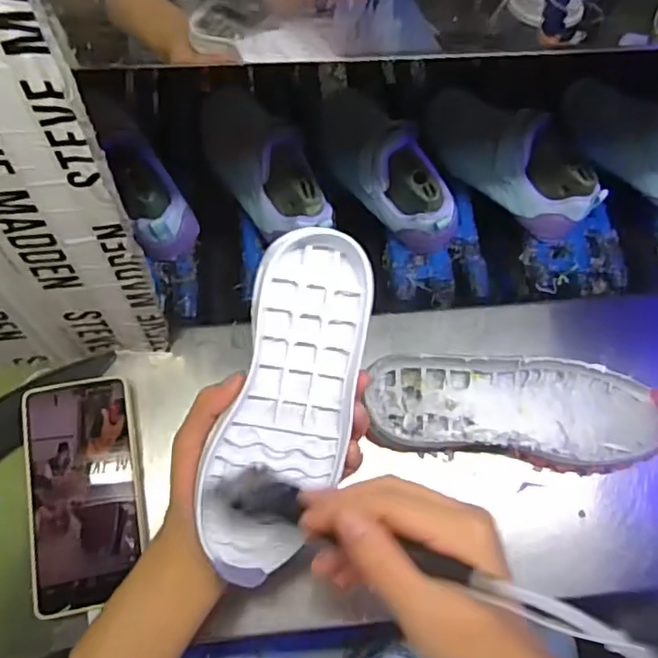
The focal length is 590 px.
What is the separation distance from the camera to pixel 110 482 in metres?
0.447

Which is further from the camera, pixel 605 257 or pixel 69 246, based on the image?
pixel 605 257

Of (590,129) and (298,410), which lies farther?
(590,129)

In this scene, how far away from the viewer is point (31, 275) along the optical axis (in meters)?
0.378

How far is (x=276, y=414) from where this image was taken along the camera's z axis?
344mm

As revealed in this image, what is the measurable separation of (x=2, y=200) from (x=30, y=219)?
1.7 cm

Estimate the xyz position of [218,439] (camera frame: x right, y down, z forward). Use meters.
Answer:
(-0.063, 0.063, 0.340)

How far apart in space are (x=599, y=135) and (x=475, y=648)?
51.4cm

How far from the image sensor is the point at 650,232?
620mm

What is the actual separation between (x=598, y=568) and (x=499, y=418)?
0.134 meters

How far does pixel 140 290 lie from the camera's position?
0.414m

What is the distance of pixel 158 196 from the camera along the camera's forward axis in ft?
1.654

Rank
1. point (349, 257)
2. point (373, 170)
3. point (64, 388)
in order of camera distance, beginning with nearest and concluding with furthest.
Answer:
point (349, 257) < point (64, 388) < point (373, 170)

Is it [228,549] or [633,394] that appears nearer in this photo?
[228,549]

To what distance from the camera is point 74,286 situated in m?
0.394

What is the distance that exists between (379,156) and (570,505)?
332 mm

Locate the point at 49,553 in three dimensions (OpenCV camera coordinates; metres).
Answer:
(-0.202, 0.162, 0.429)

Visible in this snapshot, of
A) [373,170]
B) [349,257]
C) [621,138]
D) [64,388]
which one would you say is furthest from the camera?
[621,138]

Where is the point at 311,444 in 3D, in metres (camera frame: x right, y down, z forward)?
(-0.010, 0.068, 0.349)

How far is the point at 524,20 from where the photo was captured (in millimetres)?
714

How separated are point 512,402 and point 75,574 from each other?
35.7cm

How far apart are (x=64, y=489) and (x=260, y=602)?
0.668 ft

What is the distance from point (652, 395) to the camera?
0.487m
